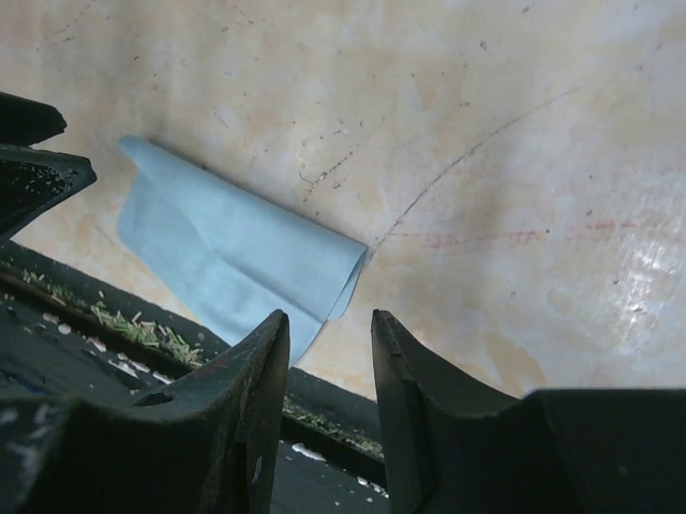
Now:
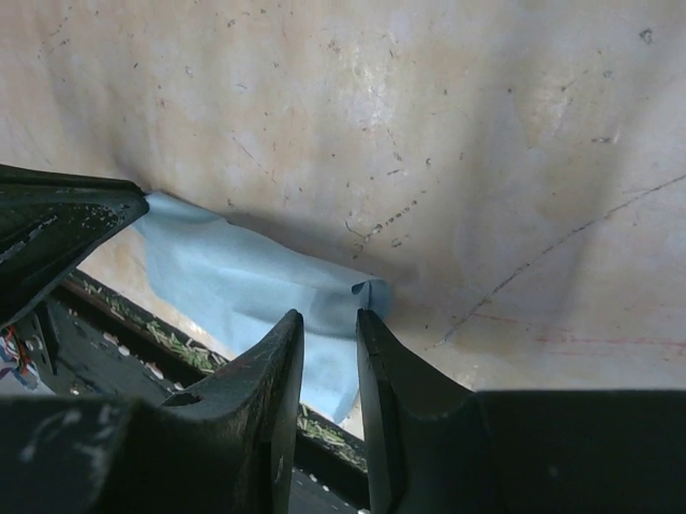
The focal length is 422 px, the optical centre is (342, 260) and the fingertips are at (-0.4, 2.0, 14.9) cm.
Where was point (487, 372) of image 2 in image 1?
[401, 280]
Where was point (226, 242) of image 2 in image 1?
[202, 193]
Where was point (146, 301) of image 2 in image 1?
[102, 270]
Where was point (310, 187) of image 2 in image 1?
[274, 148]
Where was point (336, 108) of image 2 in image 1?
[298, 89]
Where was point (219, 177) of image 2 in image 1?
[197, 145]
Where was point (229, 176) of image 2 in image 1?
[207, 143]
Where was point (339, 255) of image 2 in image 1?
[292, 200]
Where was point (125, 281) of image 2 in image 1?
[83, 252]
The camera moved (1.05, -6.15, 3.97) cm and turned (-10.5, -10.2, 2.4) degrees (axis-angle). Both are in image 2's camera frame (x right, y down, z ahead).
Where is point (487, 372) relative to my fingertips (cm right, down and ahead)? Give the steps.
Same point in image 1: (401, 280)
Lens distortion: small
With the camera's turn undone = (401, 280) rotated by (10.5, 10.2, -2.4) degrees = (481, 197)
Disparity in y = 197 - 372 = -175 px
Pixels from centre = 197 - 260 = -63 px
Depth = (focal length * move down - pixels from centre * move ahead) / disparity = (422 * (-6.15) - (-63) * 3.97) / (-175) = (-2595.3 - (-250.11)) / (-175) = -2345.19 / (-175) = 13.4 cm
Right of the camera = (x - centre x) * depth / focal length = (487 - 342) * 13.4 / 422 = 4.6 cm
Down from the camera = (y - centre y) * depth / focal length = (372 - 260) * 13.4 / 422 = 3.6 cm
Offset = (right, down, depth) - fingertips = (4.6, 3.6, 13.4) - (-0.4, 2.0, 14.9) = (5.0, 1.6, -1.5) cm
If I closed now, would that point be between the fingertips? maybe
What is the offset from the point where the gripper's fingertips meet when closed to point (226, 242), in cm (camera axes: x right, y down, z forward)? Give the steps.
Same point in image 1: (202, 193)
Lens distortion: small
With the camera's turn undone = (202, 193) rotated by (10.5, 10.2, -2.4) degrees = (273, 120)
Disparity in y = 120 - 242 = -122 px
Pixels from centre = 120 - 260 = -140 px
Depth = (focal length * move down - pixels from centre * move ahead) / disparity = (422 * (-6.15) - (-140) * 3.97) / (-122) = (-2595.3 - (-555.8)) / (-122) = -2039.5 / (-122) = 16.7 cm
Right of the camera = (x - centre x) * depth / focal length = (226 - 342) * 16.7 / 422 = -4.6 cm
Down from the camera = (y - centre y) * depth / focal length = (242 - 260) * 16.7 / 422 = -0.7 cm
Offset = (right, down, depth) - fingertips = (-4.6, -0.7, 16.7) - (-0.4, 2.0, 14.9) = (-4.2, -2.7, 1.8) cm
If I closed now, would that point be between the fingertips? no
